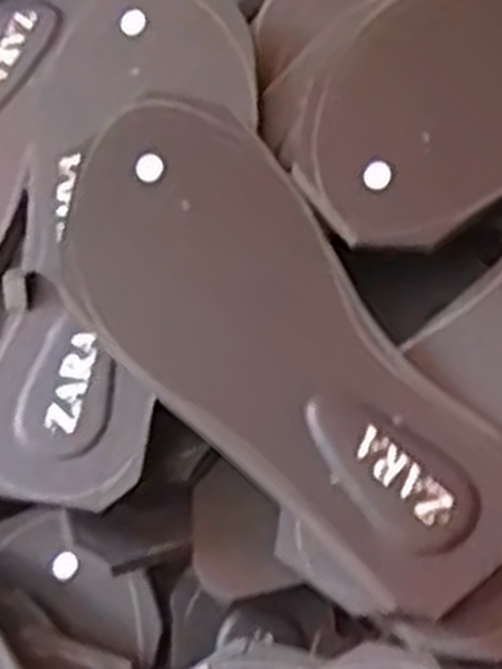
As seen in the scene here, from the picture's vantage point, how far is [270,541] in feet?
1.540

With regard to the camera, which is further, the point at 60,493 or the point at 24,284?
the point at 24,284

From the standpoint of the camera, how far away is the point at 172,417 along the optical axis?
475 mm

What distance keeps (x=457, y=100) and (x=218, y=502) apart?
7.88 inches

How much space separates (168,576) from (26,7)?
0.288 metres

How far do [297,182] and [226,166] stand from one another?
3.2cm

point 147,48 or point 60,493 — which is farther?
point 147,48

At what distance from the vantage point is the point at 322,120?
496 mm

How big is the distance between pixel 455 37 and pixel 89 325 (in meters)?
0.201

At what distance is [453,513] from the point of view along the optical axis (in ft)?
1.431

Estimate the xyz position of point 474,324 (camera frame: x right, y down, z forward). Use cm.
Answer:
(9.5, -0.4, 47.7)

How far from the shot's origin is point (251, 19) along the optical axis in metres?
0.559

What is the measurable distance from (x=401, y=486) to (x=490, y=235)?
4.79 inches

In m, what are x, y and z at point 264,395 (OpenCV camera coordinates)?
(0.006, 0.025, 0.464)

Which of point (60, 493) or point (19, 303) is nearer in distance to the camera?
point (60, 493)

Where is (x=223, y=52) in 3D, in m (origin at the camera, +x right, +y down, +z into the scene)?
(-0.011, -0.125, 0.526)

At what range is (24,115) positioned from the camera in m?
0.551

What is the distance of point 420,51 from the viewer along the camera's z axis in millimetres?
499

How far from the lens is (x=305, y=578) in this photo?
456 millimetres

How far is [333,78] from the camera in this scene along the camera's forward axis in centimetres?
50.7
